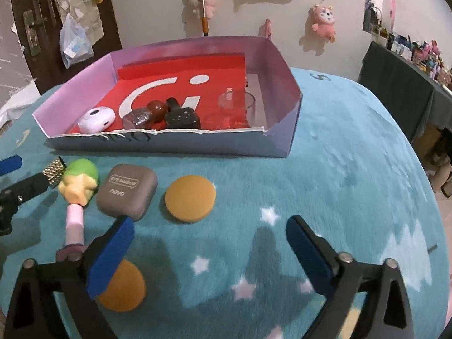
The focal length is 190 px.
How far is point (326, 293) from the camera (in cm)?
5.4
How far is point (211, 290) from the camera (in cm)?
10.4
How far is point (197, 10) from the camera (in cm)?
85.7
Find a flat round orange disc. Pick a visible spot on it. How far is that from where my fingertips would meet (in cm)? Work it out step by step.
Where the fingertips would meet: pixel (210, 215), depth ≈ 12.9 cm
Flat round orange disc: pixel (190, 199), depth ≈ 13.4 cm
Forward = object depth − fingertip depth = 13.4 − 12.9 = 0.5 cm
Right of the fingertips ≈ -1.4 cm
Down from the fingertips ≈ -1.0 cm
Straight-line distance = √(forward² + right² + down²) = √(0.5² + (-1.4)² + (-1.0)²) = 1.8 cm
